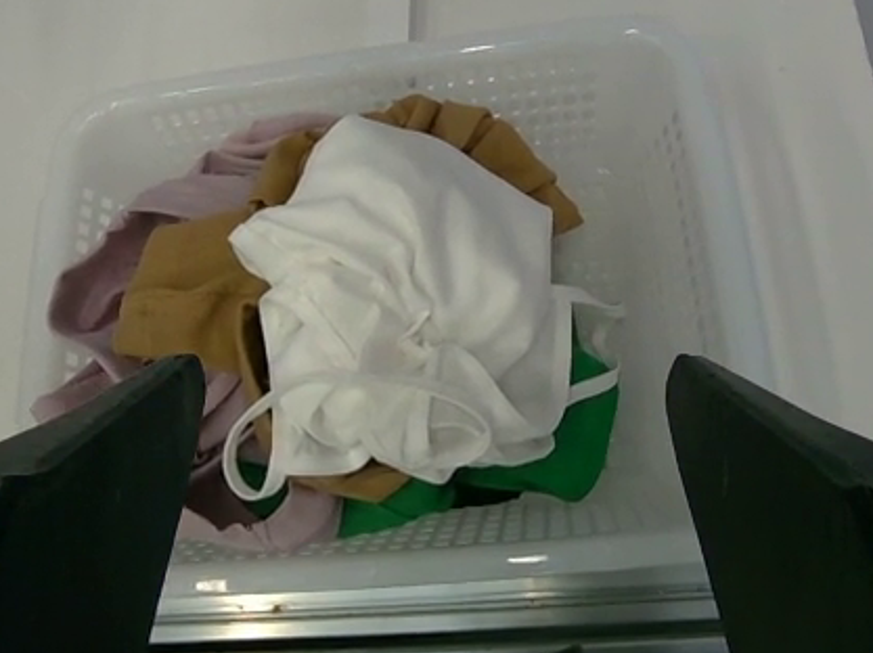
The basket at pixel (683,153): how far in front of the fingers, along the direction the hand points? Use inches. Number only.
8.9
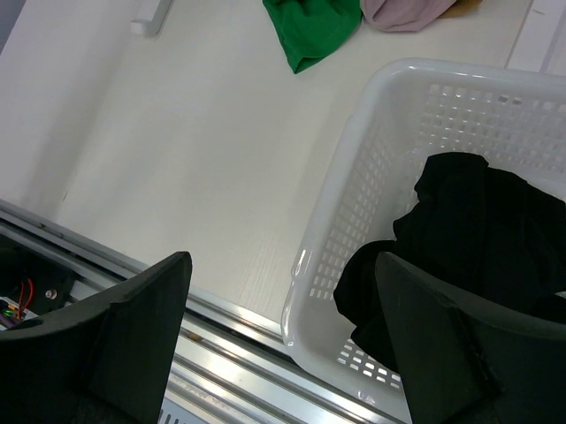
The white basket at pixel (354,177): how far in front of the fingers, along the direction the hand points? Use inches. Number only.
5.2
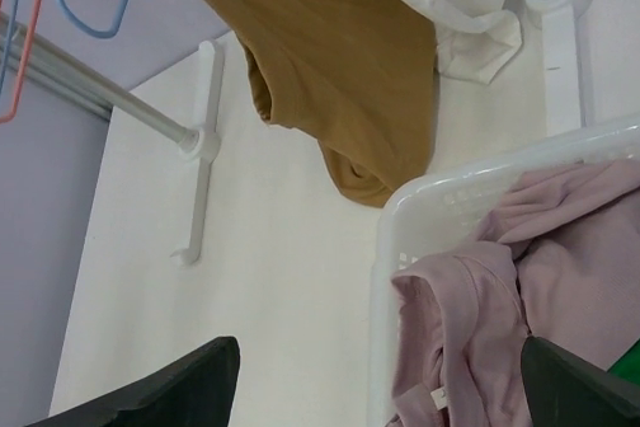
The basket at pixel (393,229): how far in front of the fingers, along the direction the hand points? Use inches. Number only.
7.5
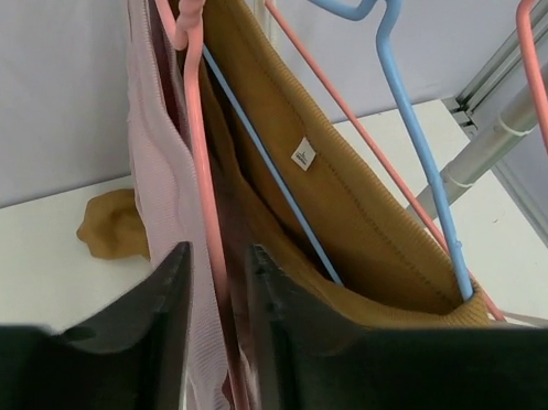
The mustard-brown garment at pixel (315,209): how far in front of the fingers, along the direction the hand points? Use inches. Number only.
2.4
